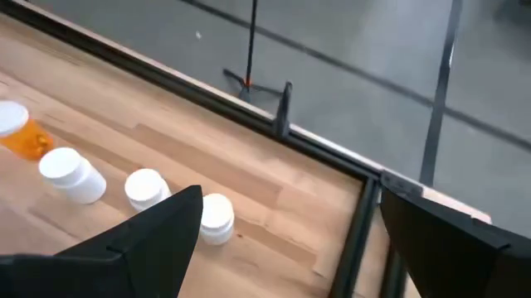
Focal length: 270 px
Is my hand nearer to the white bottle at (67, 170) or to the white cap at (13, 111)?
The white bottle.

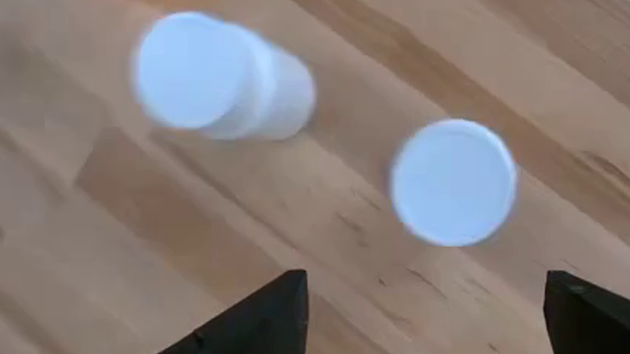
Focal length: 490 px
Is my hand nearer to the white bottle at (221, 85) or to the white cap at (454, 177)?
The white cap.

